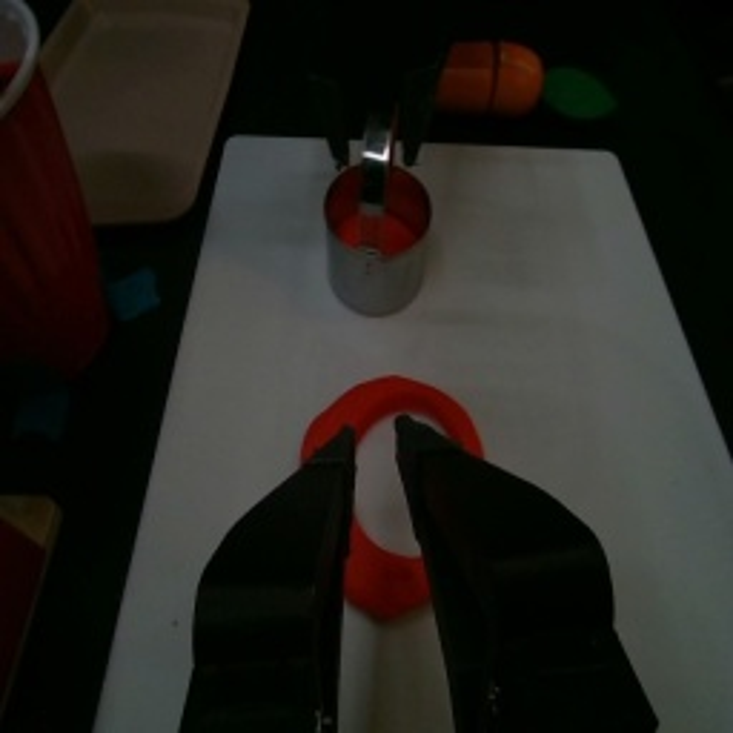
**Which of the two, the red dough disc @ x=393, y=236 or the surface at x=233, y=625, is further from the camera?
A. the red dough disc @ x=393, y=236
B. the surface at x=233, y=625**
A. the red dough disc @ x=393, y=236

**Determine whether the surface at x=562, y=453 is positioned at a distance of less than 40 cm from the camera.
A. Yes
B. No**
A. Yes

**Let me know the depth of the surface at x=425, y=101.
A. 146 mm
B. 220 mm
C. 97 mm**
B. 220 mm

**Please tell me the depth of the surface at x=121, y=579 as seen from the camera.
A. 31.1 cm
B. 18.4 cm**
B. 18.4 cm

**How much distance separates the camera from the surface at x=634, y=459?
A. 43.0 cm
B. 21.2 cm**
B. 21.2 cm

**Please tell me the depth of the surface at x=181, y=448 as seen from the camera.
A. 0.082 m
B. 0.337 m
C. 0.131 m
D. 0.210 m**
D. 0.210 m

